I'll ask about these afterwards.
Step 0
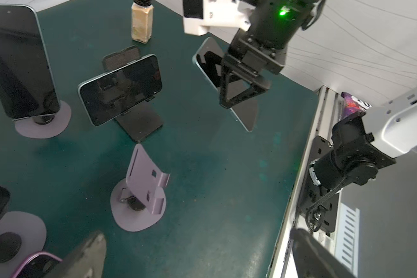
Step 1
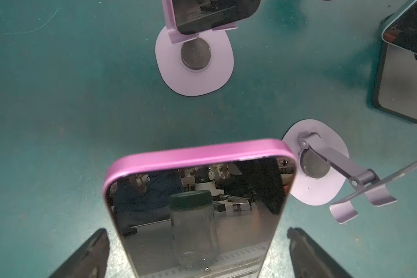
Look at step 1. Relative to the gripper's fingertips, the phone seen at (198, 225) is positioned 0.1 cm right, 1.0 cm up and 0.1 cm forward.
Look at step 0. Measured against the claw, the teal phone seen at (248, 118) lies right.
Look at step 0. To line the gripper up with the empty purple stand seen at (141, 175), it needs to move 6.9 cm left.
